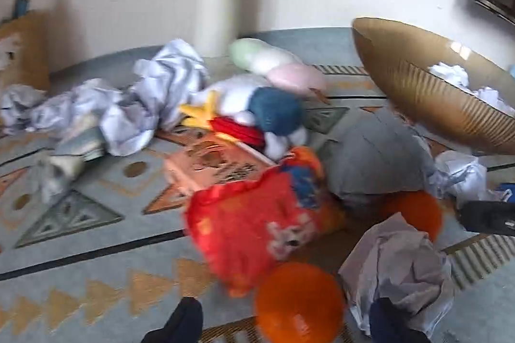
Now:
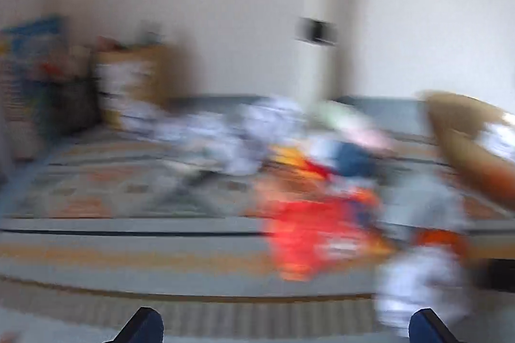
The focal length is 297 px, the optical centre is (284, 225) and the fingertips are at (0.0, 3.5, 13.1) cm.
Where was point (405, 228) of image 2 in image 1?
[359, 196]
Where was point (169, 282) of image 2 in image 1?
[82, 337]
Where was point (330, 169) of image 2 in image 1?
[253, 127]
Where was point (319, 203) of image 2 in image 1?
[249, 181]
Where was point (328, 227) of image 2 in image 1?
[266, 213]
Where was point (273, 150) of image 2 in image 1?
[177, 111]
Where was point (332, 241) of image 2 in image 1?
[276, 233]
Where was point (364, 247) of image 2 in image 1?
[312, 230]
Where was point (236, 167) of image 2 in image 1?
[132, 145]
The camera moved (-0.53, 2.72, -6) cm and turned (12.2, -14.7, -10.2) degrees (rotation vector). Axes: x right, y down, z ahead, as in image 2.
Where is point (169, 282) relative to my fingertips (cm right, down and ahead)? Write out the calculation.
In image 1: (82, 337)
Lens distortion: too large to triangulate
Depth by eye ~ 18.8 cm
Right of the camera ~ -7.7 cm
Down from the camera ~ 3.8 cm
Offset = (right, down, depth) - fingertips = (-7.7, 3.8, 18.8) - (0.0, 3.5, 13.1) = (-7.7, 0.3, 5.7) cm
Between the fingers? no
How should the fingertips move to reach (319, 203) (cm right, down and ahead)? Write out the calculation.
In image 1: (249, 181)
Lens distortion: small
With the camera's turn undone = (249, 181) rotated by (-12.2, 14.7, 10.2) degrees = (328, 246)
Parallax in y = 246 - 203 = 43 px
Pixels from centre = 246 - 225 = 21 px
Depth = (focal length * move down - pixels from centre * move ahead) / parallax = (297 * 2.72 - 21 * (-6)) / 43 = (807.84 - (-126)) / 43 = 933.84 / 43 = 21.7 cm
Right of the camera = (x - centre x) * depth / focal length = (319 - 284) * 21.7 / 297 = 2.6 cm
Down from the camera = (y - centre y) * depth / focal length = (203 - 225) * 21.7 / 297 = -1.6 cm
Offset = (right, down, depth) - fingertips = (2.6, -1.6, 21.7) - (0.0, 3.5, 13.1) = (2.6, -5.1, 8.6) cm
Between the fingers? no
